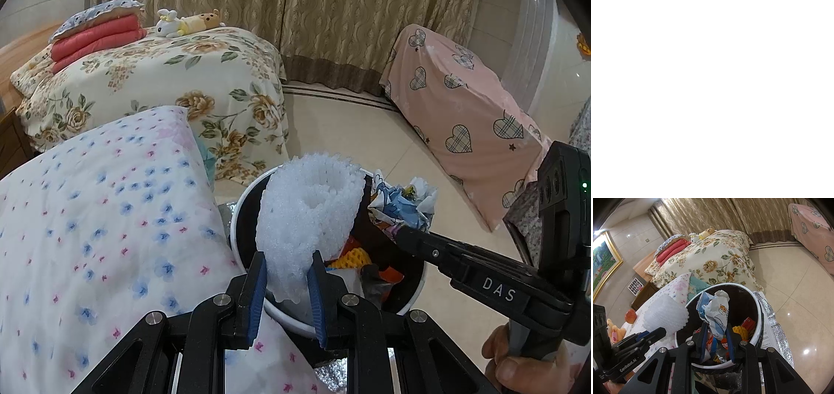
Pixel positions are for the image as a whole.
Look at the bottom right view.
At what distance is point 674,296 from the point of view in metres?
0.284

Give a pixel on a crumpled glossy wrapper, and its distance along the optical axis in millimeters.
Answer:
[717,314], 102 millimeters

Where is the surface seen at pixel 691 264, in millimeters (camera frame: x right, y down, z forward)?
(-238, -378, 869)

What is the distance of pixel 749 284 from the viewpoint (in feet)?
2.464

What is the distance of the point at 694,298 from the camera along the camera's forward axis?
0.839ft

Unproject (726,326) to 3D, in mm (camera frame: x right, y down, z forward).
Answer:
(14, 30, 109)

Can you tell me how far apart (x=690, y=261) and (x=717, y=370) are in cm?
93.6

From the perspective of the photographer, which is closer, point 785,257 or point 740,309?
point 740,309

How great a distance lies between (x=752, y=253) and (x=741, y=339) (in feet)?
4.937

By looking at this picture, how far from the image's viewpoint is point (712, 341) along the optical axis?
0.178 metres

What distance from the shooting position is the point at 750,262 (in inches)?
29.95

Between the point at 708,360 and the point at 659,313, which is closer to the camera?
the point at 659,313

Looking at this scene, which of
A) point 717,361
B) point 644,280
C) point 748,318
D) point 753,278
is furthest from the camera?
point 644,280

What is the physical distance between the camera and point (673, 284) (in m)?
0.361

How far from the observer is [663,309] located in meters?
0.127

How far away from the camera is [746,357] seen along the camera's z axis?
2.30 inches

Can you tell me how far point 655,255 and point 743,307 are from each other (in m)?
1.567

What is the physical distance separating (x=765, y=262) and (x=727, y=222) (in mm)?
1092
